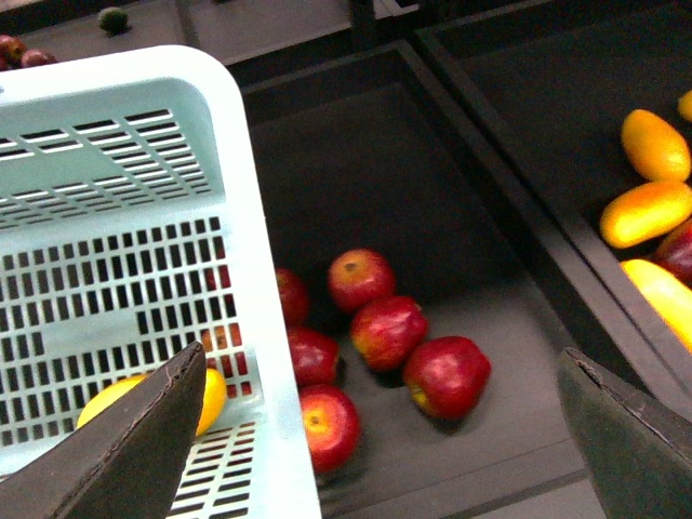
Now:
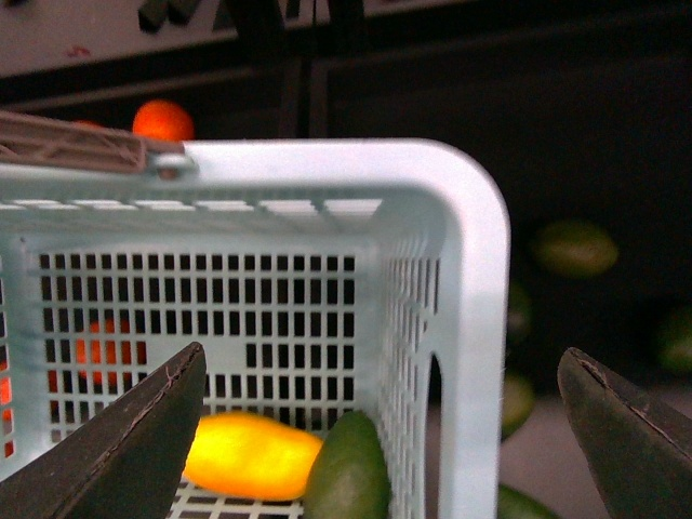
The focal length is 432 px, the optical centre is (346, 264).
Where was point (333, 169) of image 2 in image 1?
[112, 78]
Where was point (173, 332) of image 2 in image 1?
[66, 317]
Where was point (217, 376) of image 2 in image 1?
[114, 353]
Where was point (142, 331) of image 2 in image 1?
[36, 323]
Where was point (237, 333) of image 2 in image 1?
[126, 309]
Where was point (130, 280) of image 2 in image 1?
[18, 277]
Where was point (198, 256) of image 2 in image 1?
[80, 243]
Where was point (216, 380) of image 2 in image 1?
[113, 356]
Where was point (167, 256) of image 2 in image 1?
[51, 249]
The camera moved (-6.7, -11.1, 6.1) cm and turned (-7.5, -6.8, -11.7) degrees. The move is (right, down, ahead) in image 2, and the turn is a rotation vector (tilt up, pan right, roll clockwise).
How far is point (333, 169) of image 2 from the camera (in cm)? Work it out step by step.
Same point in image 1: (112, 78)
Lens distortion: small
With the camera's turn undone = (112, 78) rotated by (7.5, 6.8, 11.7) degrees = (208, -22)
Disparity in y = -22 − 169 = -191 px
Pixels from centre = -22 − 264 = -286 px
Depth = (focal length × move down − pixels from centre × move ahead) / disparity = (432 × (-11.1) − (-286) × 6.1) / (-191) = (-4795.2 − (-1744.6)) / (-191) = -3050.6 / (-191) = 16.0 cm
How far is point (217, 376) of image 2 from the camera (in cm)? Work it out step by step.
Same point in image 1: (114, 353)
Lens distortion: small
With the camera's turn undone = (114, 353) rotated by (7.5, 6.8, 11.7) degrees = (172, 252)
Disparity in y = 252 − 376 = -124 px
Pixels from centre = 252 − 264 = -12 px
Depth = (focal length × move down − pixels from centre × move ahead) / disparity = (432 × (-11.1) − (-12) × 6.1) / (-124) = (-4795.2 − (-73.2)) / (-124) = -4722 / (-124) = 38.1 cm
